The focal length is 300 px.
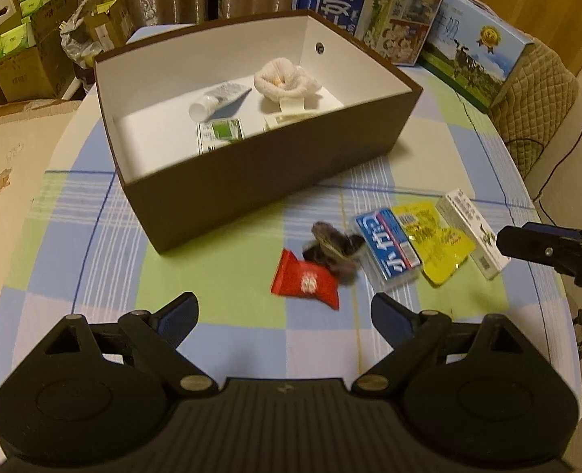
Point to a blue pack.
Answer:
[388, 246]

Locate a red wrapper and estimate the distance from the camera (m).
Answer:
[307, 284], 0.279 m

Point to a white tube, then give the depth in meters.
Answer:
(216, 100), 0.348 meters

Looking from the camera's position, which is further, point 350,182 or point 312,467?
point 350,182

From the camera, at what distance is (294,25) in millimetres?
400

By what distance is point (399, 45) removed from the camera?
498 mm

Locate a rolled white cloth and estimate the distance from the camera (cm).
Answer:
(282, 78), 37.1 cm

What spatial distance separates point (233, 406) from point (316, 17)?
50.3 centimetres

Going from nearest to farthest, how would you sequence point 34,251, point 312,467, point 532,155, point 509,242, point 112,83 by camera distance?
point 312,467, point 509,242, point 34,251, point 112,83, point 532,155

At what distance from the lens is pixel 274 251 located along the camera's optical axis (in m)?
0.31

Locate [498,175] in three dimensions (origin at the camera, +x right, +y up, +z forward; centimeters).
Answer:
(36.8, 10.2, 43.3)

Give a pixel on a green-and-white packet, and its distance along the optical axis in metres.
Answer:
[222,132], 0.339 metres

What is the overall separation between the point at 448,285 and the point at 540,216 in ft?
2.67

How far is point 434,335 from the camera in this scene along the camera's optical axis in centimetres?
8.2

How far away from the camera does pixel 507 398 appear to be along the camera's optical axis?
0.05 m

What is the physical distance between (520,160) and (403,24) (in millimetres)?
677

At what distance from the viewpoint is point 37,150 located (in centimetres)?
65.0

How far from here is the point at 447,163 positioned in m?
0.42

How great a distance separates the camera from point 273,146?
24.9cm

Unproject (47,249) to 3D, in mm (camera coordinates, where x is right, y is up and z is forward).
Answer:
(-284, -19, 267)

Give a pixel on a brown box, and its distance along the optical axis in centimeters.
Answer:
[260,177], 28.2 centimeters

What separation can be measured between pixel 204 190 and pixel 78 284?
176mm

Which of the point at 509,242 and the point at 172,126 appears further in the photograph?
the point at 172,126
